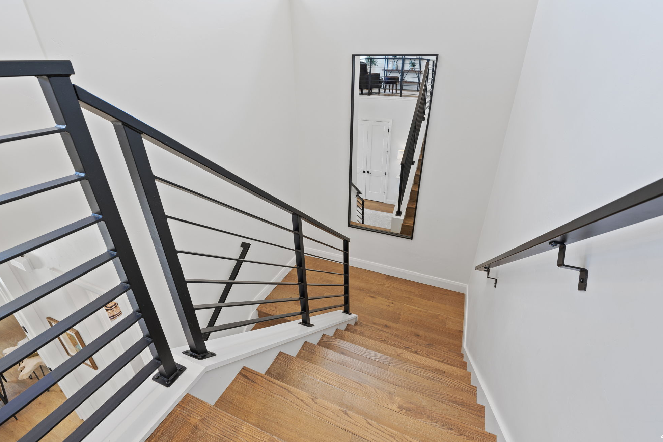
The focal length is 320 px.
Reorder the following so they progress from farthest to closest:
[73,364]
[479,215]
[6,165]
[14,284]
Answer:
1. [479,215]
2. [14,284]
3. [6,165]
4. [73,364]

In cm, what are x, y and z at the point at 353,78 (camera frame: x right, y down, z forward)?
(20, -130, 288)

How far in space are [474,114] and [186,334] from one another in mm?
2586

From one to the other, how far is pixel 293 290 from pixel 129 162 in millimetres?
2810

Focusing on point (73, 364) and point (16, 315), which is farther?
point (16, 315)

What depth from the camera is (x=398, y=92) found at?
285cm

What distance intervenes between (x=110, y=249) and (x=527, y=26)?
277 centimetres

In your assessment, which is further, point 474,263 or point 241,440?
point 474,263

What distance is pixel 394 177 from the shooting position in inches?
127

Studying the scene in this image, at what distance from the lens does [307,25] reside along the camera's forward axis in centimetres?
284

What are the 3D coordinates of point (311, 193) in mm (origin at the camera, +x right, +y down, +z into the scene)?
(-226, -311, 3621)

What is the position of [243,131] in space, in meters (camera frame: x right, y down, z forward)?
(-0.68, -0.70, 2.48)

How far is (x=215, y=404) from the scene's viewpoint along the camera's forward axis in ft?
3.77

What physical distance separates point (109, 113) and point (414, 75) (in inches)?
99.7

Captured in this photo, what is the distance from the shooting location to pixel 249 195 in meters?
2.56

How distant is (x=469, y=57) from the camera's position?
2451 millimetres

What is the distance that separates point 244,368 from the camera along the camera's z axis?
4.28 feet

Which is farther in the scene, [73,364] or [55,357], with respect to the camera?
[55,357]

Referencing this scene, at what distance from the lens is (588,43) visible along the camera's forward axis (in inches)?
44.3

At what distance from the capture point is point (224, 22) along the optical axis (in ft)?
6.96

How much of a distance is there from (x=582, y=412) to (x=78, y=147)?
135 centimetres

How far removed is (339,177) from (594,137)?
2522 millimetres

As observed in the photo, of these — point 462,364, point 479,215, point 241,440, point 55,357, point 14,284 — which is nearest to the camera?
point 241,440
